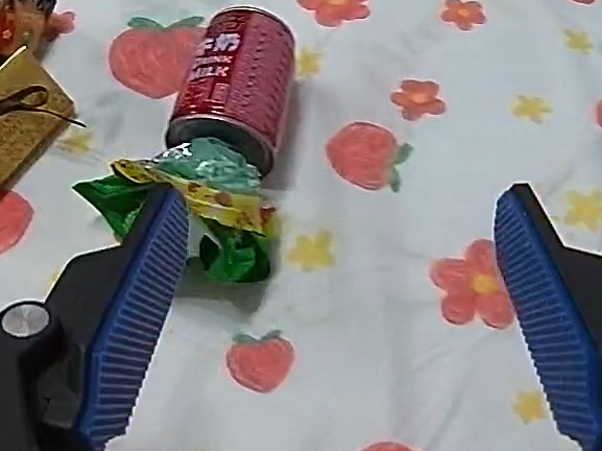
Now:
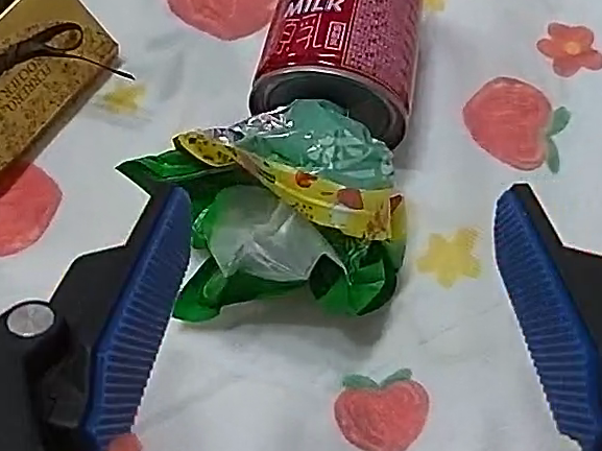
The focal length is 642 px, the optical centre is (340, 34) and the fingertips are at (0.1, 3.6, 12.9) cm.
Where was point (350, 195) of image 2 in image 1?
[223, 197]
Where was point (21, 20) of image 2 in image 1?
[2, 83]
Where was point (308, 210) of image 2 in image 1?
[195, 207]
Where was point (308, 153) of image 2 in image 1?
[196, 171]
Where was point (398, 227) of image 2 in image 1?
[270, 228]
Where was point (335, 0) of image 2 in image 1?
[222, 68]
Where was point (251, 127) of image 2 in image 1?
[165, 157]
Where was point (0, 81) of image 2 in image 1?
out of view
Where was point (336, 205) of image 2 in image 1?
[214, 204]
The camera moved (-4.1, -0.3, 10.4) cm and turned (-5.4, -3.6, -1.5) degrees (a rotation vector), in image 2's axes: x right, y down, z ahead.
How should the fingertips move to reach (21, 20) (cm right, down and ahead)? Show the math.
In image 1: (2, 83)
Lens distortion: too large to triangulate
Depth by eye ≈ 27.4 cm
Right of the camera ≈ -14.9 cm
Down from the camera ≈ -0.7 cm
From the fingertips = (right, down, depth) − fingertips = (-14.9, -0.7, 27.4) − (0.1, 3.6, 12.9) = (-15.0, -4.3, 14.5) cm
Between the fingers? no
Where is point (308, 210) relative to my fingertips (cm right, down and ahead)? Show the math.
In image 1: (195, 207)
Lens distortion: too large to triangulate
Depth by eye ≈ 19.7 cm
Right of the camera = (x − centre x) × depth / focal length = (308 − 340) × 19.7 / 642 = -1.0 cm
Down from the camera = (y − centre y) × depth / focal length = (210 − 34) × 19.7 / 642 = 5.4 cm
From the fingertips = (right, down, depth) − fingertips = (-1.0, 5.4, 19.7) − (0.1, 3.6, 12.9) = (-1.1, 1.8, 6.8) cm
Between the fingers? no
